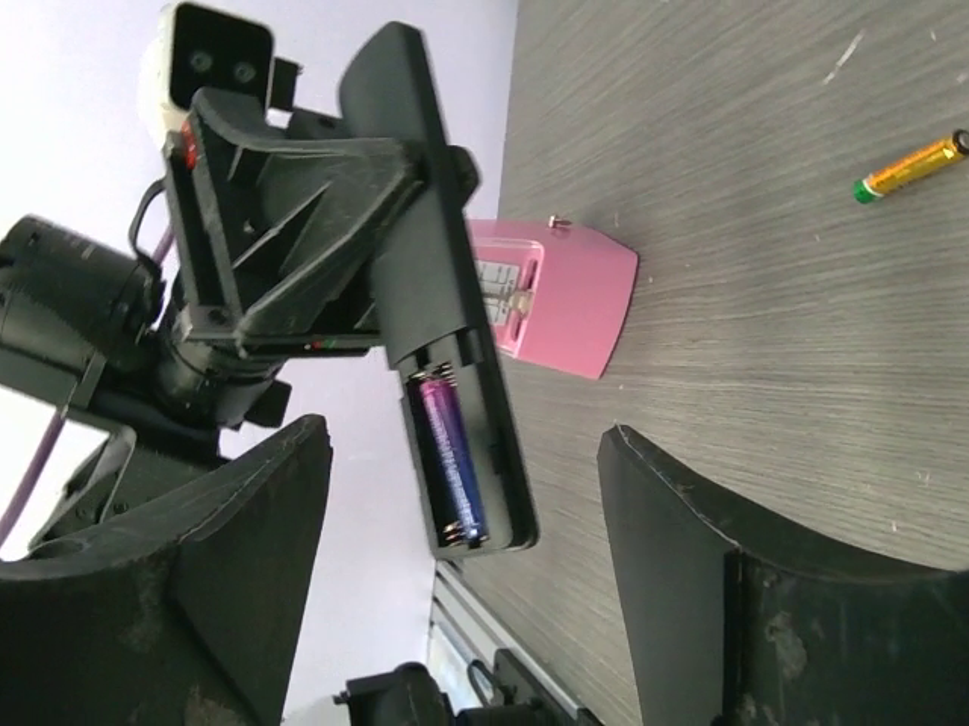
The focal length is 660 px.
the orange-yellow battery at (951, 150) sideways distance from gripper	0.17 metres right
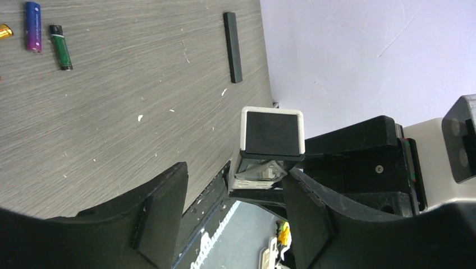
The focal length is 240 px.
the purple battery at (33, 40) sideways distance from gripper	0.18 metres left
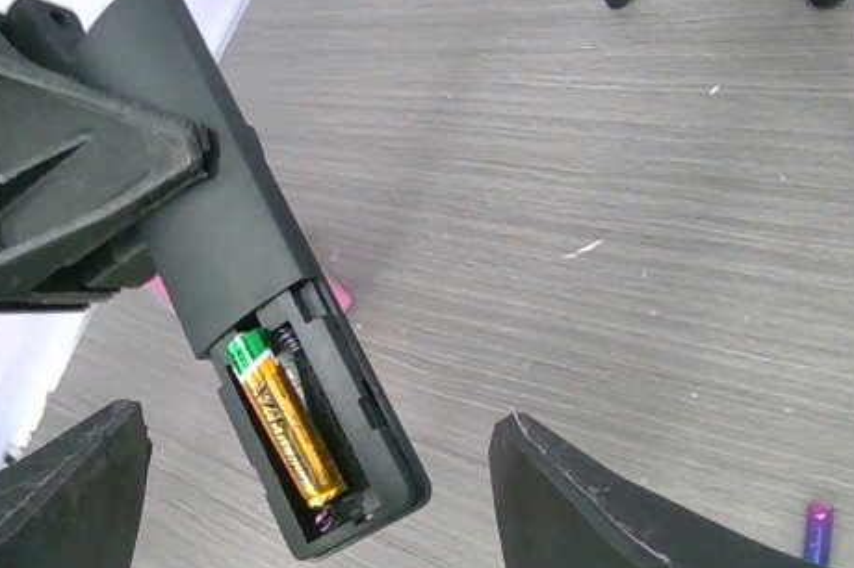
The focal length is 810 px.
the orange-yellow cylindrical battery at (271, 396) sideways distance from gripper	0.01 metres left
